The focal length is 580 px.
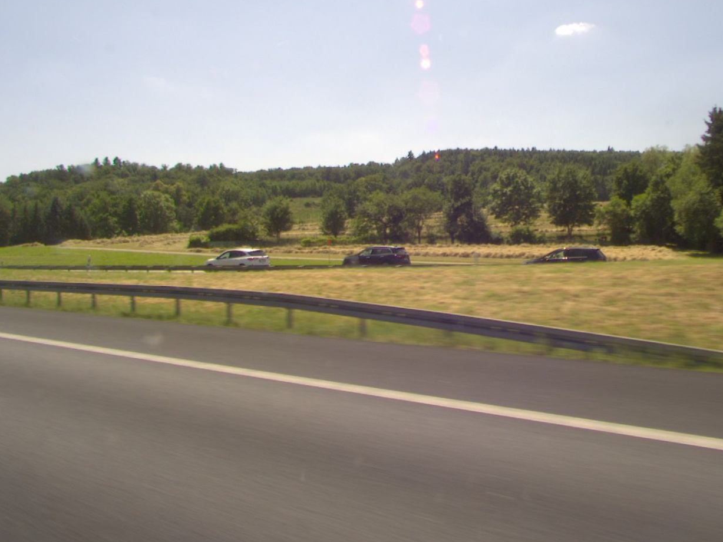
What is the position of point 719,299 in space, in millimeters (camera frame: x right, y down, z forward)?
(7647, 608, 11483)

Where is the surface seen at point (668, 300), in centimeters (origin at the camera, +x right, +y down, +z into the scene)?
(680, 64, 1204)

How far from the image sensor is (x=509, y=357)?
8587mm

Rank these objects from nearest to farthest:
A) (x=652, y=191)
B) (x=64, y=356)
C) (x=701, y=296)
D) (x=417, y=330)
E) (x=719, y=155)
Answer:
(x=64, y=356)
(x=417, y=330)
(x=701, y=296)
(x=719, y=155)
(x=652, y=191)

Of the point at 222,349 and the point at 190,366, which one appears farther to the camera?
the point at 222,349

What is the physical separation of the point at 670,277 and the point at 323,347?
350 inches

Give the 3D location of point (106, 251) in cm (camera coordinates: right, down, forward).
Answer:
(-3239, -254, 8012)

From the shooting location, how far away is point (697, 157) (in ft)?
210

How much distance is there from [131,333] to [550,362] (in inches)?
327

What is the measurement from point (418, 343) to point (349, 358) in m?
2.19

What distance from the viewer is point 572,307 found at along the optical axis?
42.0 feet

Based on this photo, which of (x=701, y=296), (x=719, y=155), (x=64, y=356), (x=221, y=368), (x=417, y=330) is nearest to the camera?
(x=221, y=368)

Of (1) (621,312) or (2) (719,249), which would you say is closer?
(1) (621,312)

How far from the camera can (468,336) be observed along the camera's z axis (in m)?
10.3

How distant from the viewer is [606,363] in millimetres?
7869

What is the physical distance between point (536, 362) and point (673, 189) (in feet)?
222

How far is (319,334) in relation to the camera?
38.9ft

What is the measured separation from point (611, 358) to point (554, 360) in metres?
1.02

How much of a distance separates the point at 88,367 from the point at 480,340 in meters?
5.97

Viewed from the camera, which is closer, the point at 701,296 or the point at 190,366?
the point at 190,366

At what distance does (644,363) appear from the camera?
7.88m

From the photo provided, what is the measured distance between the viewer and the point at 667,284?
1285 cm

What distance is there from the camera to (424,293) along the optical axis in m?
15.9
